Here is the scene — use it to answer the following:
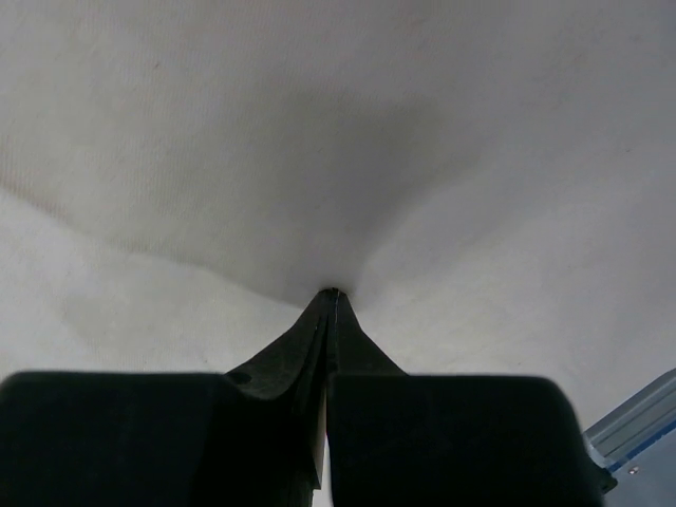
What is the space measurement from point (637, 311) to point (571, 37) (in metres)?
0.155

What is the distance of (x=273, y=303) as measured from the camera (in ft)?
0.464

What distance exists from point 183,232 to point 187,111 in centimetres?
3.5

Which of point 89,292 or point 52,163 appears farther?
point 89,292

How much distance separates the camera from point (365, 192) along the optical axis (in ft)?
0.417

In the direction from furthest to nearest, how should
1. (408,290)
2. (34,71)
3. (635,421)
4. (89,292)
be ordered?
(635,421)
(408,290)
(89,292)
(34,71)

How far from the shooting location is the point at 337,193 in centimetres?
12.5

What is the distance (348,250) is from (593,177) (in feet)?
0.305

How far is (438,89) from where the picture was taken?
11.5 centimetres

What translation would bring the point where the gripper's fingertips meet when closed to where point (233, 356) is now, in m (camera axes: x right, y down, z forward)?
(-0.035, 0.019, 0.001)

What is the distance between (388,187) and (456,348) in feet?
0.299

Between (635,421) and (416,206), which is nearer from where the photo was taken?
(416,206)

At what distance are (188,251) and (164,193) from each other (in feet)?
0.064

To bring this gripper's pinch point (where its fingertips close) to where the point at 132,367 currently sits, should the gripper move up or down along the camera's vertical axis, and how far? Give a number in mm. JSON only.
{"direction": "down", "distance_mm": 21}

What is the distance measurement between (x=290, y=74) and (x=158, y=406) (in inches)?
3.52

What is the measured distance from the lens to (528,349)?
20.1 centimetres

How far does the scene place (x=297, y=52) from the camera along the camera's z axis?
0.328 ft

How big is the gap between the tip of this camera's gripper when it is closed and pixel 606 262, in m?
0.123

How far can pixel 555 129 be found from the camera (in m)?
0.132

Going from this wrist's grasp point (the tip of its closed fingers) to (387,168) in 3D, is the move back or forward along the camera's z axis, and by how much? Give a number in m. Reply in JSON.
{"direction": "back", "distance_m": 0.025}

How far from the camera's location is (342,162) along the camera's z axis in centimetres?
11.9

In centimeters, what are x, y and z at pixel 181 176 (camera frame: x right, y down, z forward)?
(-4.4, -2.0, 10.9)

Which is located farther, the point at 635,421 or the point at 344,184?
the point at 635,421

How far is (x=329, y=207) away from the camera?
0.415ft

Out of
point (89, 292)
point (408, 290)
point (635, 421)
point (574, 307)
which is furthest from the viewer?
point (635, 421)

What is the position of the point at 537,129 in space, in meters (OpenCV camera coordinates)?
(0.060, -0.039, 0.131)

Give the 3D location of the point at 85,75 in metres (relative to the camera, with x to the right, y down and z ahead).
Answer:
(-0.058, -0.039, 0.091)
